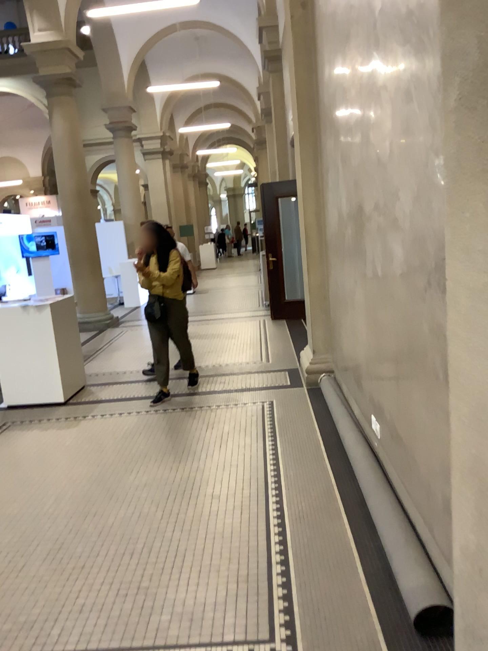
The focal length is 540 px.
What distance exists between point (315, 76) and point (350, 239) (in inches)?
56.2

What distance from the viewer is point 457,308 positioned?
117 cm

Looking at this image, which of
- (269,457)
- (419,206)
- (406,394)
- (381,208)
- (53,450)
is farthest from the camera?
(53,450)

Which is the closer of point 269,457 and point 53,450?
point 269,457

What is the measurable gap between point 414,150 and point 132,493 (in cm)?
249

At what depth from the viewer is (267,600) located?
2.25 meters

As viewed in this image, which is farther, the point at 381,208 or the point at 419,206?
the point at 381,208

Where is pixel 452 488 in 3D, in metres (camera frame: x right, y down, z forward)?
(0.51, 0.40, 1.32)

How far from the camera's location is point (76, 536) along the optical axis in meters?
2.86

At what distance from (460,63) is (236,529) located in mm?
2387

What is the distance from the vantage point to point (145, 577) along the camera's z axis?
97.4 inches

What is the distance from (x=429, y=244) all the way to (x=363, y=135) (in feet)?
3.99

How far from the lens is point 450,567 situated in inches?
78.2

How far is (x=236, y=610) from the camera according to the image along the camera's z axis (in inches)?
87.0

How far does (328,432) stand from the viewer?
3949 millimetres

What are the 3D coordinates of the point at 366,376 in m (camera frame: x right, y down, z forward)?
(0.77, 0.34, 3.43)

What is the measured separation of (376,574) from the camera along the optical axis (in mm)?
2322

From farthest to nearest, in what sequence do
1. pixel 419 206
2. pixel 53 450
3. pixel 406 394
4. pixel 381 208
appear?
pixel 53 450, pixel 381 208, pixel 406 394, pixel 419 206

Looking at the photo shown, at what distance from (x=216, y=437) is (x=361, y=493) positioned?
1.39 m

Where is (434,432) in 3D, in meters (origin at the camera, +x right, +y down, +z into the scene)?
(0.70, 0.40, 1.98)

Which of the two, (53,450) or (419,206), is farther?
(53,450)

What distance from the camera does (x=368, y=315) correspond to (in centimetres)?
316

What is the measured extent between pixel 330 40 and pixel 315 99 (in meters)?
0.68
